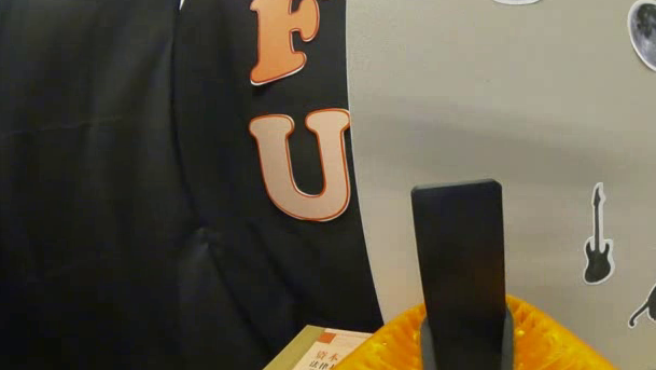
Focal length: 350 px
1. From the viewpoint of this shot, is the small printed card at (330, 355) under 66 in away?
yep
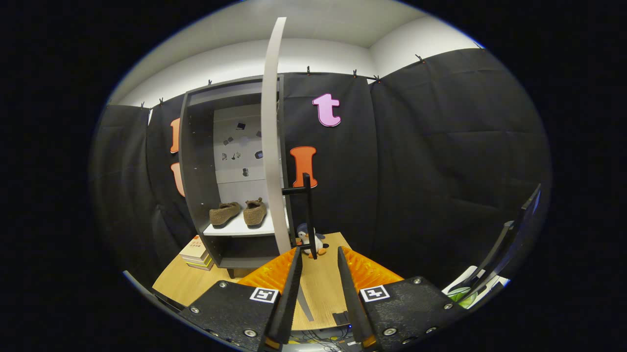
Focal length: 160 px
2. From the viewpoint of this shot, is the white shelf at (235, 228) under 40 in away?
yep
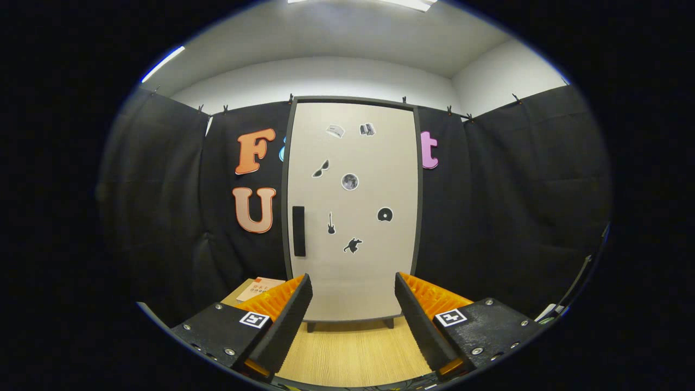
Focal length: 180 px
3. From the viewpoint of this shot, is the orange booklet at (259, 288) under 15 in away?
nope
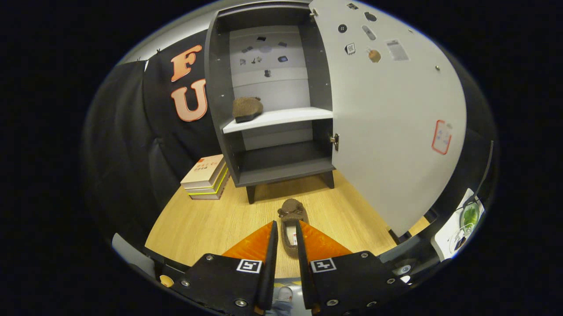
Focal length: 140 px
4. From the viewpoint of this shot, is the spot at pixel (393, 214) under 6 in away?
nope
